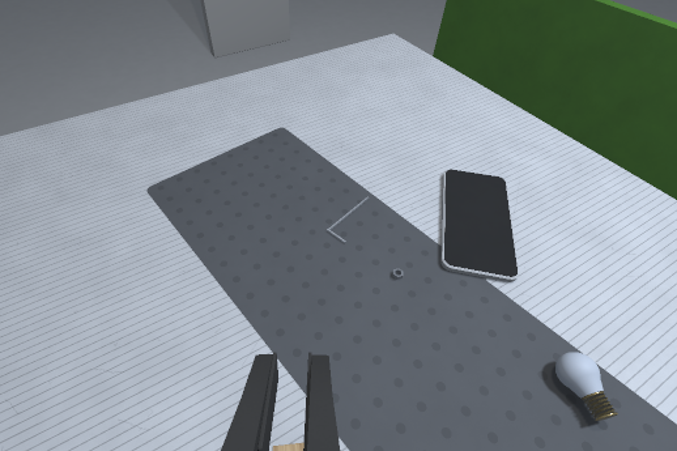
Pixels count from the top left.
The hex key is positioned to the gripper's right.
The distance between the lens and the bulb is 29.4cm.
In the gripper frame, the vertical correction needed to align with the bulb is 14.8cm down.
